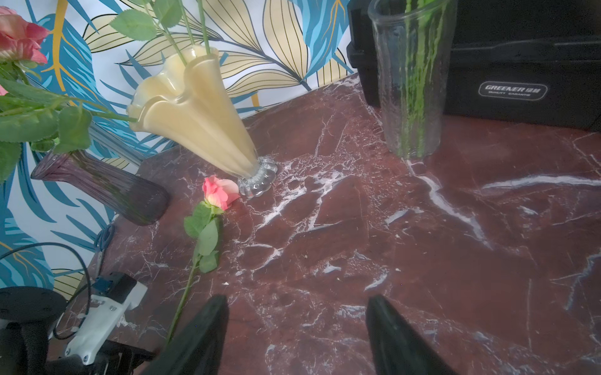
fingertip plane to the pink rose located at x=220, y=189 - 29.9 centimetres
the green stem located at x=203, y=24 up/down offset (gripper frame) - 13.4 centimetres up
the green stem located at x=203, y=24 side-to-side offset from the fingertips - 10.9 centimetres left
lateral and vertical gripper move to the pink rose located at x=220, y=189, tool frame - 14.8 centimetres left, 10.3 centimetres down
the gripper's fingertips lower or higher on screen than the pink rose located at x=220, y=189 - lower
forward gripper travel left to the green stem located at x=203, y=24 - 23.3 centimetres
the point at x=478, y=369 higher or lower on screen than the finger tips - lower
